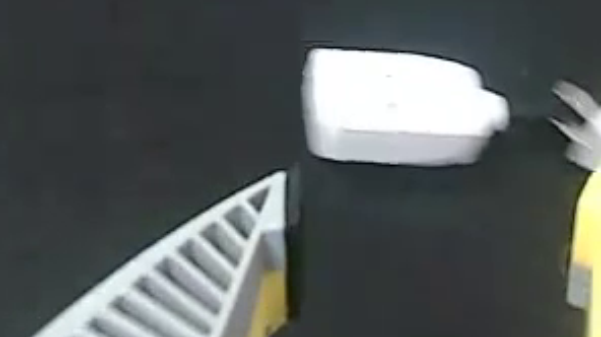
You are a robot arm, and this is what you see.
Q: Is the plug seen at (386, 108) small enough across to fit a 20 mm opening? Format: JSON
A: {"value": false}
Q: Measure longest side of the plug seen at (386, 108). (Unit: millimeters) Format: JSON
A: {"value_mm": 63}
